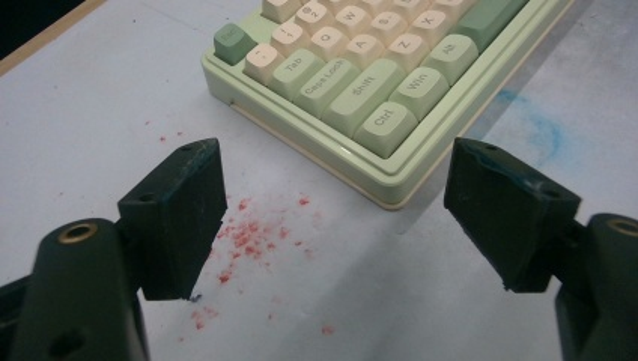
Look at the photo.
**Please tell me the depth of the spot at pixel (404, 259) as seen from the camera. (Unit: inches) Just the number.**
5.2

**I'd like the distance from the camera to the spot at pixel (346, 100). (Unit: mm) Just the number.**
142

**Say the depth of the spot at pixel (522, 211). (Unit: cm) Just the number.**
7.7

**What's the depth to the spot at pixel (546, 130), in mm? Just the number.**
144

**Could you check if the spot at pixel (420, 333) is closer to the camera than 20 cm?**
Yes

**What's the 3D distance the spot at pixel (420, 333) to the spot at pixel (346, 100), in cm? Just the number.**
9.7

